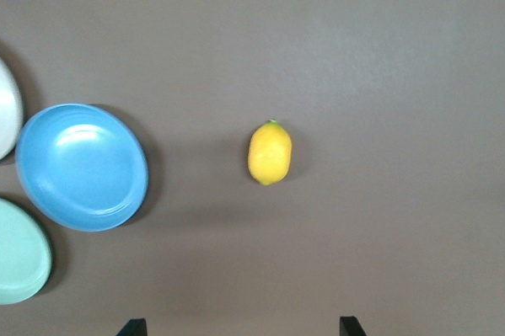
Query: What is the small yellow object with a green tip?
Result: It looks like a lemon.
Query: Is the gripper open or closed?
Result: The gripper is open, with its two dark fingertips well apart.
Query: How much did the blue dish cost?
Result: I can't tell from the photo what the blue dish cost.
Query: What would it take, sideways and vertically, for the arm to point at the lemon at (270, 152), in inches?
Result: 0.8 to the right; 3.8 up
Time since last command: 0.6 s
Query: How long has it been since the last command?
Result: 0.6 s
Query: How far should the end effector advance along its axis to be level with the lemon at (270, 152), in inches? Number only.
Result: 11.7
